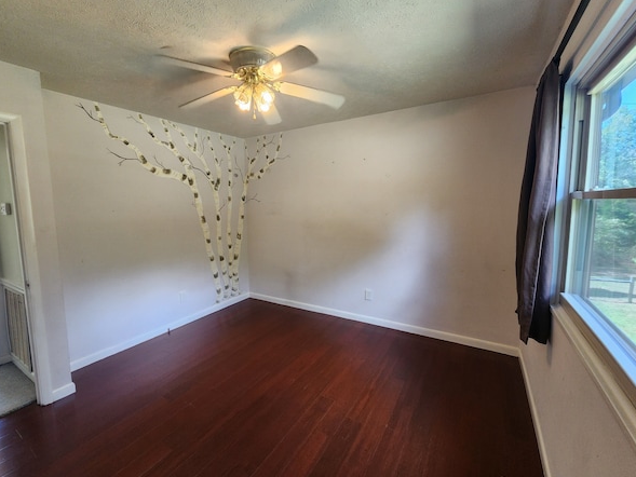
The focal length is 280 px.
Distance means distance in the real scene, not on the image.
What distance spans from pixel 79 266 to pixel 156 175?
110 cm

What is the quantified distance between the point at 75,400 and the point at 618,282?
10.5 ft

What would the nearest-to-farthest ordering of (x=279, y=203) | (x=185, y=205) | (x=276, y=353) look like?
(x=276, y=353) < (x=185, y=205) < (x=279, y=203)

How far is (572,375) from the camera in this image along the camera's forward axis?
1.25 metres

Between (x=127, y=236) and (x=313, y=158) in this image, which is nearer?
(x=127, y=236)

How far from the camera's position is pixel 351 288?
3.36 meters

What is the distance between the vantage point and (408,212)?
2919 mm

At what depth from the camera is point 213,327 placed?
319cm

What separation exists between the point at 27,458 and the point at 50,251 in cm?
124

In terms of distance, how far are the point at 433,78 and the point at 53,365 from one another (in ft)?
11.5

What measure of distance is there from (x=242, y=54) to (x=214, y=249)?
2.49 m

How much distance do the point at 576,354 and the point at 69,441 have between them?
2713 mm

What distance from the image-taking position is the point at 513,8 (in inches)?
52.7

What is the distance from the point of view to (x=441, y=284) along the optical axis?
285 cm

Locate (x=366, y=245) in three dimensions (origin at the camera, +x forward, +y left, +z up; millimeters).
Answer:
(3196, -541, -76)

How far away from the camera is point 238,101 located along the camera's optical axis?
1726 mm

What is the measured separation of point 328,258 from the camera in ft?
11.4

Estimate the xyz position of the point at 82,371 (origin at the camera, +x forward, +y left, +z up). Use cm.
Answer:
(233, 201, -113)

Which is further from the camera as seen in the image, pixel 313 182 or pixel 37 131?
pixel 313 182

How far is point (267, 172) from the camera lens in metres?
3.77

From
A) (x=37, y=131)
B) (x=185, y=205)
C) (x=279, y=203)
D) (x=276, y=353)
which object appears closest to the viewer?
(x=37, y=131)

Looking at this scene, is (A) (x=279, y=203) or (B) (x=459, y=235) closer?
(B) (x=459, y=235)

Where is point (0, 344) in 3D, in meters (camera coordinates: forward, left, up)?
(2.38, 2.79, -0.93)
